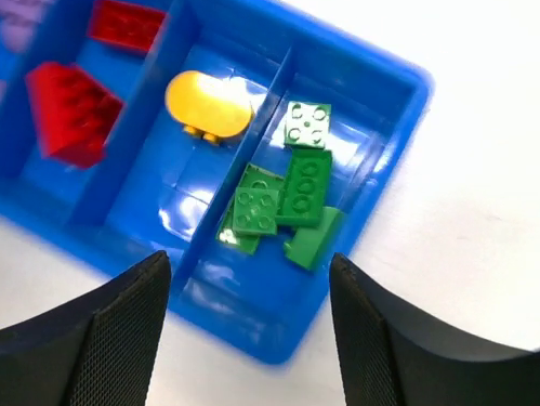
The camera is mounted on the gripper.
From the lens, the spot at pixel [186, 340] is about 0.339 meters away.
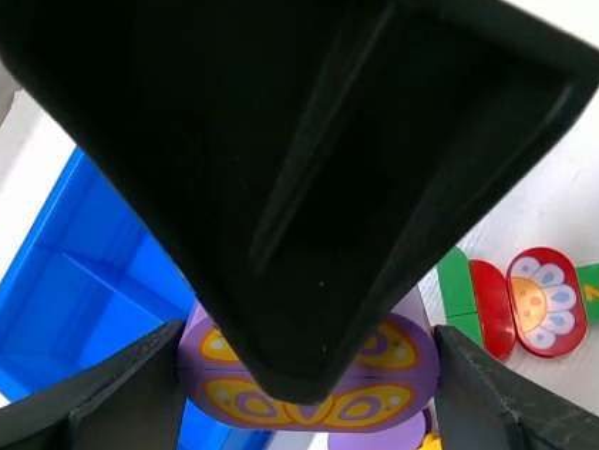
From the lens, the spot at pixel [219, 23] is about 0.068 meters away.
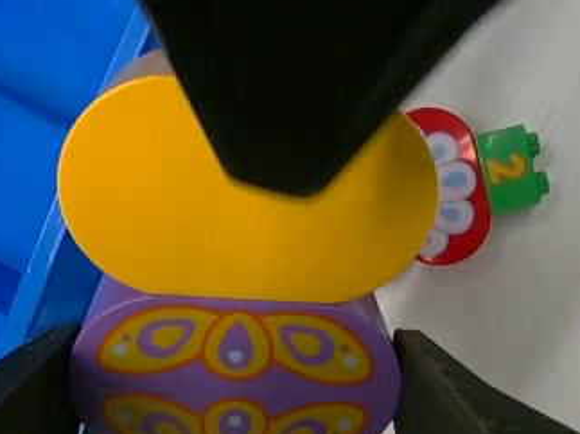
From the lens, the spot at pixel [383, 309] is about 0.318 meters away.
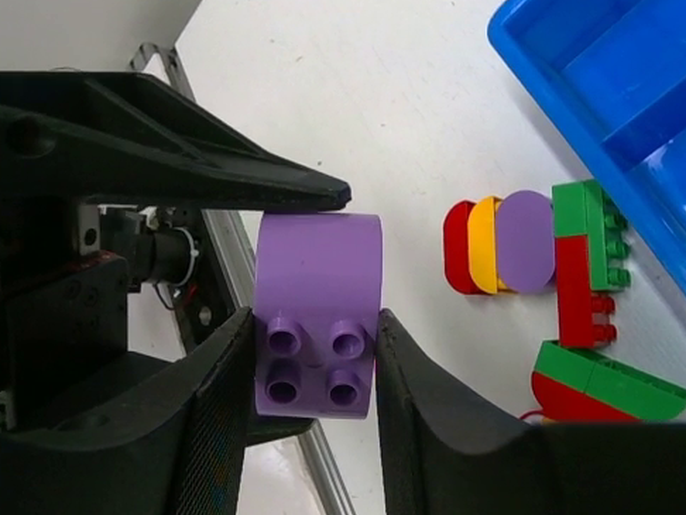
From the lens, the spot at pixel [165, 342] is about 0.663 meters away.
